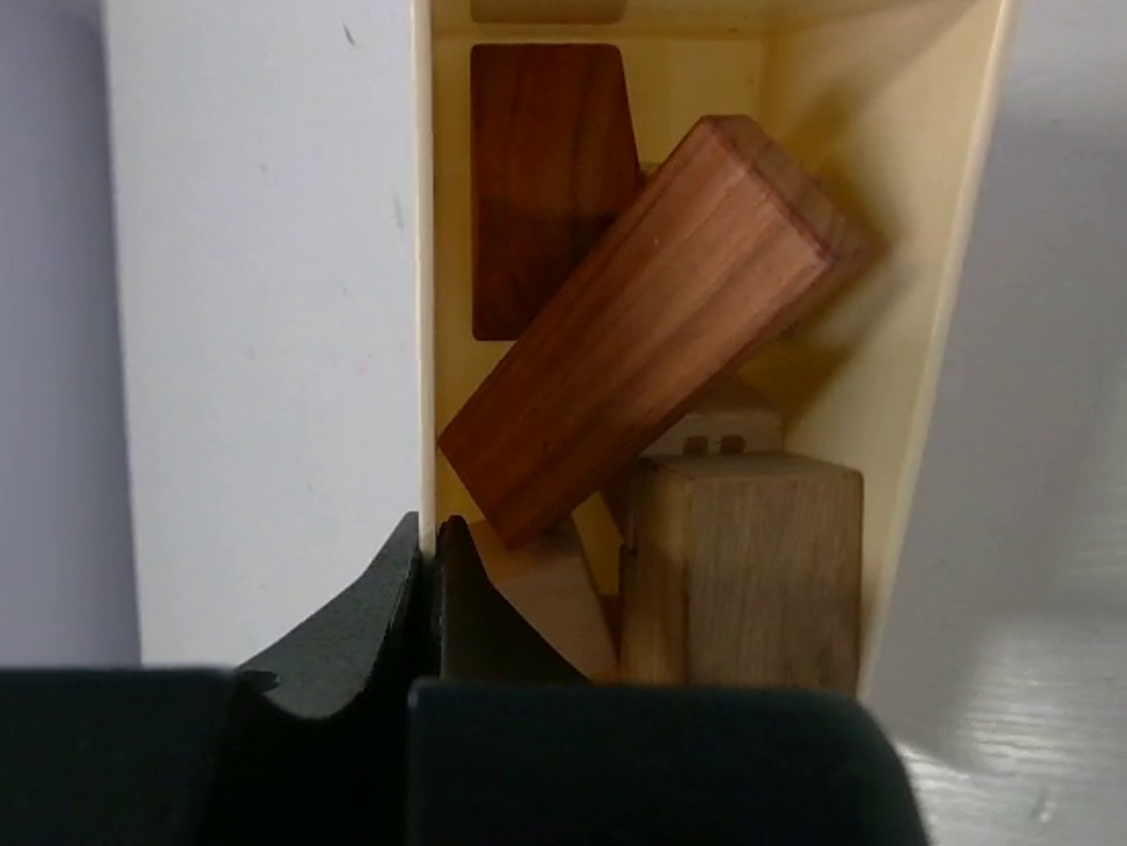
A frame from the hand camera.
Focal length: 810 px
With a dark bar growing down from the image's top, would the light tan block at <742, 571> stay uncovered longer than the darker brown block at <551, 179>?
Yes.
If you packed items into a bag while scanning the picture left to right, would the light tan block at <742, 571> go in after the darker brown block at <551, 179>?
Yes.
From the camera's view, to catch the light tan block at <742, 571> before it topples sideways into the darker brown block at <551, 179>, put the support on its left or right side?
Left.
